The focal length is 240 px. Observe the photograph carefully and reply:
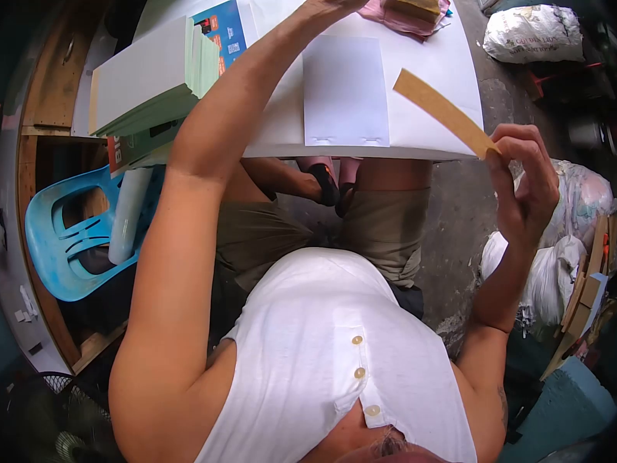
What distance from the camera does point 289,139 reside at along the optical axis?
284 millimetres

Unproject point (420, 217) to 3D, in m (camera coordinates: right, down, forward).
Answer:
(0.219, -0.025, 0.425)

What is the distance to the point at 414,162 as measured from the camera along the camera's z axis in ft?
1.22

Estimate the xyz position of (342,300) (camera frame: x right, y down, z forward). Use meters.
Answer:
(0.046, 0.091, 0.305)

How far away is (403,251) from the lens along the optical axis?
1.463 ft

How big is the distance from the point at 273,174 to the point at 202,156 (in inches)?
15.59

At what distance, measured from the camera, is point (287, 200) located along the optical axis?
105.8 cm

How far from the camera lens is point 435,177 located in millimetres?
1008

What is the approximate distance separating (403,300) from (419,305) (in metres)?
0.05

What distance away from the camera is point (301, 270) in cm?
39.3

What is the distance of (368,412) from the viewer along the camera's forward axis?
15.2cm

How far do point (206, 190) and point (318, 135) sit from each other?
5.81 inches

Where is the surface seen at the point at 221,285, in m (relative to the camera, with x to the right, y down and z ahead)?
(-0.440, 0.277, 1.120)

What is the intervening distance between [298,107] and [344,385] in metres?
0.31

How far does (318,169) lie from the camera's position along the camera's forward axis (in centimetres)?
69.3

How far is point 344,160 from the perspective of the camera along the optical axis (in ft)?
2.40
